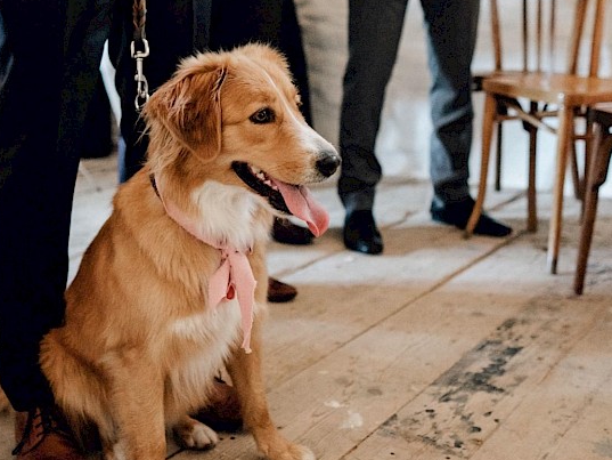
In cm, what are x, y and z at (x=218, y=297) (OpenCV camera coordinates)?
(-15, 11, 137)

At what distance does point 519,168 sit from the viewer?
3.50 m

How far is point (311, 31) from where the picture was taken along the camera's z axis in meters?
3.80

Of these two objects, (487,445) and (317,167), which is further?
(487,445)

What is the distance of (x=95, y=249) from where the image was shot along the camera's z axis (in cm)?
148

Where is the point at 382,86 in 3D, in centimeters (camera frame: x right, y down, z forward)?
(26, -49, 280)

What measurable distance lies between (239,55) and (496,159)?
7.23 ft

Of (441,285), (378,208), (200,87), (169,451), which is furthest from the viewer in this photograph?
(378,208)

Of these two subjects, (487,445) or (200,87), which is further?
(487,445)

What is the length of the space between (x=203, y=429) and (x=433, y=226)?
1624 mm

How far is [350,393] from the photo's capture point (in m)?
1.82

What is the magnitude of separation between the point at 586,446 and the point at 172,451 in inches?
31.2

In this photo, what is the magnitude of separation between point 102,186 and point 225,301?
2247 millimetres

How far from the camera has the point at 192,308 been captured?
1362mm

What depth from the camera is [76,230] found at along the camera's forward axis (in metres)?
2.87

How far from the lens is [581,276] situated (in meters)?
2.39

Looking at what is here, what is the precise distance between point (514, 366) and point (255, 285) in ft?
2.58

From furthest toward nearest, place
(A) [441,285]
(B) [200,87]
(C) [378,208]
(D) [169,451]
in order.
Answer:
(C) [378,208]
(A) [441,285]
(D) [169,451]
(B) [200,87]

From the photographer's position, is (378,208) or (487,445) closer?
(487,445)

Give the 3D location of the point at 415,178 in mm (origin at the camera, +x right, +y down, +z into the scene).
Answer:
(486, -234, 3719)

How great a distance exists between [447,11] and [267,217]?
1584mm

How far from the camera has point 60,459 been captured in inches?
56.5

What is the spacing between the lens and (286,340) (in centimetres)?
207
